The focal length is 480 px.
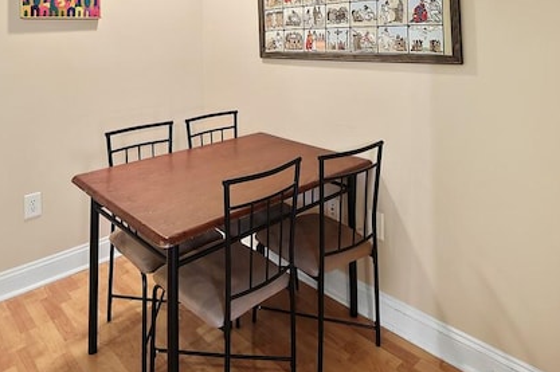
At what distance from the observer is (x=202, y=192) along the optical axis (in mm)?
1796

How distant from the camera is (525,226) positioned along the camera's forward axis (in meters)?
1.82

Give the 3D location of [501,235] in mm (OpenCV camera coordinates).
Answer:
(840, 186, 1896)

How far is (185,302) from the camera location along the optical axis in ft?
5.53

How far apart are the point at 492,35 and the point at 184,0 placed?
1.95m

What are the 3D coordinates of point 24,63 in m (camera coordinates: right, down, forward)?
(-1.31, -0.63, 2.36)

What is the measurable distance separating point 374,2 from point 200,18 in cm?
141

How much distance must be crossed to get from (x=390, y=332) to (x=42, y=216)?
1.92 meters

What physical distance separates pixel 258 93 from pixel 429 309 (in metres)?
1.46

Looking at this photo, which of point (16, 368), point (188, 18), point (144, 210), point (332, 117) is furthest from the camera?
point (188, 18)

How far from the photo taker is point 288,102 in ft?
8.55

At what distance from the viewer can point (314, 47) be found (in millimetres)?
2386

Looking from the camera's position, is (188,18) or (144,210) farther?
(188,18)

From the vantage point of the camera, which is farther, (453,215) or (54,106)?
(54,106)

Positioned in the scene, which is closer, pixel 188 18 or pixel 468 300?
pixel 468 300

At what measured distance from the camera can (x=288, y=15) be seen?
2.49m

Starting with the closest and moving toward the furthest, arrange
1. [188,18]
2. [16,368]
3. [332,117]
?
[16,368], [332,117], [188,18]

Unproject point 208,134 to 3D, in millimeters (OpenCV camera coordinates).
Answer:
(-466, -334, 3084)

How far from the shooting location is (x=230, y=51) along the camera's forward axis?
292cm

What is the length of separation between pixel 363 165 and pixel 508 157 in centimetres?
56

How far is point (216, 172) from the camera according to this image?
204 cm

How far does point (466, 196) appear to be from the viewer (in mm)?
1968

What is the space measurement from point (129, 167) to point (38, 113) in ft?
2.51
